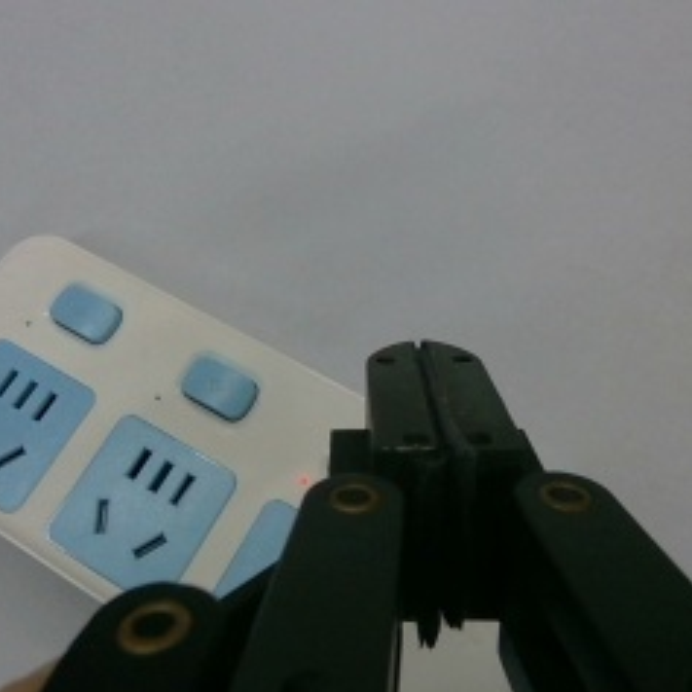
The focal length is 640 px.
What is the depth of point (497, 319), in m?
0.194
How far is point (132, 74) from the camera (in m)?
0.230
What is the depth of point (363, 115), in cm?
22.1
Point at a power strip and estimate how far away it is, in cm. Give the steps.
Location: (103, 421)
Edge pixels: (33, 554), (190, 307)
Apparent size = √((190 - 33)² + (554 - 307)²) = 293 px
Actual size ≈ 6.8 cm
Distance from the camera = focal length · actual size / apparent size = 640 · 6.8 / 293 = 14.9 cm
